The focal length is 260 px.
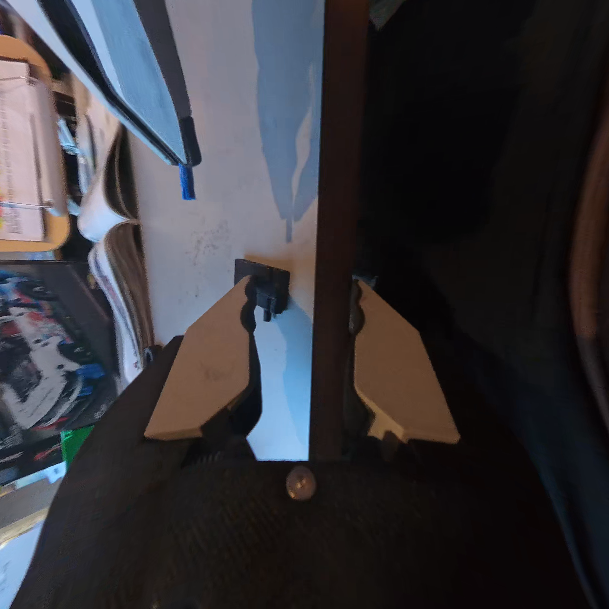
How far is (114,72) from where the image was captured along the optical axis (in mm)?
70

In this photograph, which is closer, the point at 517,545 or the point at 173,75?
the point at 517,545

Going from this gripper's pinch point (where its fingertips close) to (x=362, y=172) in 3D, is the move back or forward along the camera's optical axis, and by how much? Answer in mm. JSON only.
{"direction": "forward", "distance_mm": 44}

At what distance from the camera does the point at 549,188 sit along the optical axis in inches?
4.80

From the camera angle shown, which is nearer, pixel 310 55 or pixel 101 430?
pixel 101 430

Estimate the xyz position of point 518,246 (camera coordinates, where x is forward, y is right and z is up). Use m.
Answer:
(0.135, 0.113, 0.031)

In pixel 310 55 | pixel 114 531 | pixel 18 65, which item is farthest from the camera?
pixel 18 65

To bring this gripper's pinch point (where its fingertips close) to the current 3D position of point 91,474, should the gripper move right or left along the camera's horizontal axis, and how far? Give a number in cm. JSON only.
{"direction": "left", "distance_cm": 4.5}

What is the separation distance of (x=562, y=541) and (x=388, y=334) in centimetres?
5.9

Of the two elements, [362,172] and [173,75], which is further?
[362,172]

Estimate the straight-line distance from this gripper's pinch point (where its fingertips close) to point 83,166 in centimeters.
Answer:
69.9

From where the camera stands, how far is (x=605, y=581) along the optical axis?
13.1cm

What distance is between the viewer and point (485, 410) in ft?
0.22

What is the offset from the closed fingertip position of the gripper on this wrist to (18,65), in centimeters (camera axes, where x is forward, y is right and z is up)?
(25.9, -46.0, 36.9)

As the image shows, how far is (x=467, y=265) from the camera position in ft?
0.52

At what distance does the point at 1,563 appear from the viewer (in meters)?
2.12

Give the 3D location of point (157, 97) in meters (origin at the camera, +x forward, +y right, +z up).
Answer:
(0.076, -0.044, 0.062)

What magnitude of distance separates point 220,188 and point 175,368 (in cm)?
14.6

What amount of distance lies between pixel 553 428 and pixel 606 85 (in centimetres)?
15.7

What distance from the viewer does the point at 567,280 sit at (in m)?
0.12

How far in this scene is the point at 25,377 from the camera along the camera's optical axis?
0.52 m

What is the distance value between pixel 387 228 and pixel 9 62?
0.67 metres

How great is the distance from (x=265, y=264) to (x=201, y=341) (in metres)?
0.07

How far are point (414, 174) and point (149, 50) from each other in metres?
0.16

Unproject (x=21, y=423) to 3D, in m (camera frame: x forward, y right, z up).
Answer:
(0.527, -0.584, -0.246)

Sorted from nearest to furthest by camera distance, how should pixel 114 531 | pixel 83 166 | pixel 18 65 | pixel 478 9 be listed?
pixel 114 531 < pixel 478 9 < pixel 18 65 < pixel 83 166

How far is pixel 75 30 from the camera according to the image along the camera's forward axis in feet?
0.24
